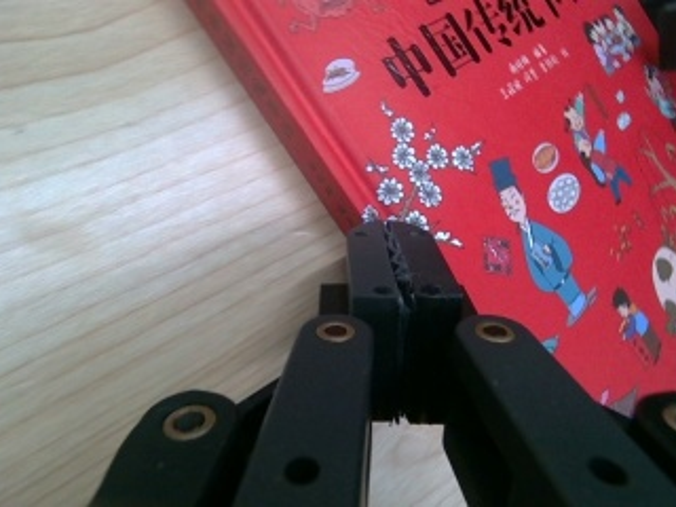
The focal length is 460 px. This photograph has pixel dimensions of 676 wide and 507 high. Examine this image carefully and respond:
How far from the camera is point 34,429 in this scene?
0.08 meters

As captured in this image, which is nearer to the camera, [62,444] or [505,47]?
[62,444]

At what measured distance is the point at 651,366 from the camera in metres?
0.13

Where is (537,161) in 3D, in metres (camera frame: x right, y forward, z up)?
(0.058, 0.132, 0.027)

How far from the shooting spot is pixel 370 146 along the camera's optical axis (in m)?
0.10

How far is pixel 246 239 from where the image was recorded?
103 mm

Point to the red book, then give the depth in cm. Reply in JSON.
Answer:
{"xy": [548, 159], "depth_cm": 13.6}

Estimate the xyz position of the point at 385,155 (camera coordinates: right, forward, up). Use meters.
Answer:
(0.011, 0.104, 0.022)

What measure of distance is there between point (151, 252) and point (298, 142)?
0.128ft

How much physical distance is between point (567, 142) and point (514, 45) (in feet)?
0.12

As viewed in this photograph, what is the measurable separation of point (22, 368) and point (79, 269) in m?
0.02

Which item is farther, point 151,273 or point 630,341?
point 630,341

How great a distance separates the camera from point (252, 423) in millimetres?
64

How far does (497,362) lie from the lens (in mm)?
61

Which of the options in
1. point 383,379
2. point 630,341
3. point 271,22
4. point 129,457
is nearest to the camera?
point 129,457

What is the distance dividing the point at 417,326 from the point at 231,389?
4.4cm

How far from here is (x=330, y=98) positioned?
10.0 cm

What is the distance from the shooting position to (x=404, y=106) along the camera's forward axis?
10.9cm
